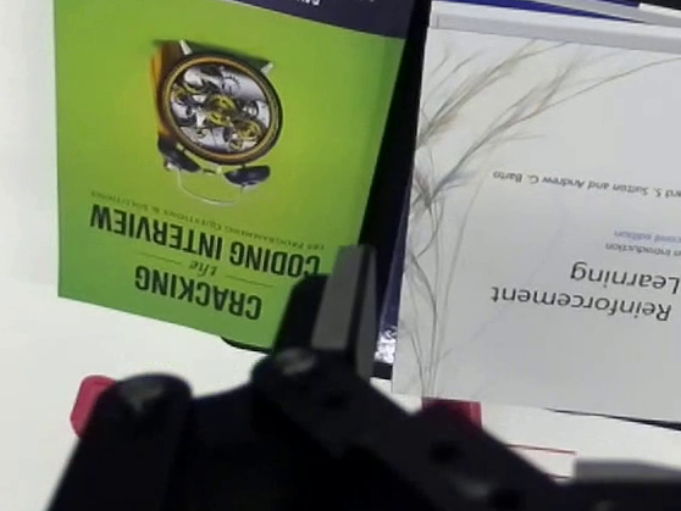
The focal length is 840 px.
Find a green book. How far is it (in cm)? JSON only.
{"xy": [228, 14], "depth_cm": 41.7}
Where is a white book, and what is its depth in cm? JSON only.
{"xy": [608, 126], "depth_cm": 40.7}
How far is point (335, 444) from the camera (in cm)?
9.7
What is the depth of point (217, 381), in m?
0.619
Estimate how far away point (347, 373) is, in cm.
11.0
